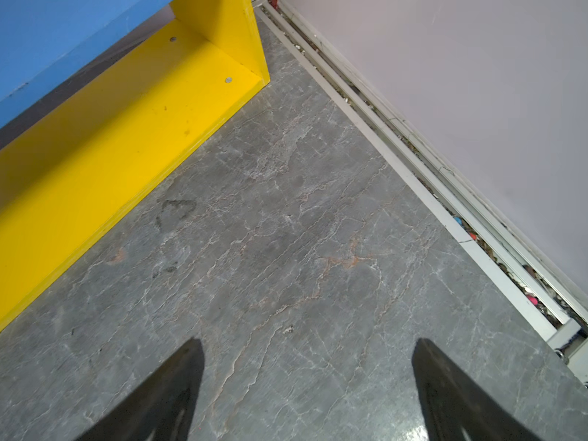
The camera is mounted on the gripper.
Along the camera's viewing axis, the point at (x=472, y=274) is 23 cm out.
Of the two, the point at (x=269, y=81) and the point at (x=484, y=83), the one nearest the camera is the point at (x=484, y=83).
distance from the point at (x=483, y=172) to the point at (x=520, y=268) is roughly 10 cm
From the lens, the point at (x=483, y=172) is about 26 cm away.
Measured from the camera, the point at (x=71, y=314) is 27 cm away.
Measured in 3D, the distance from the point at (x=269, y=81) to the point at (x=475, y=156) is 27 cm.
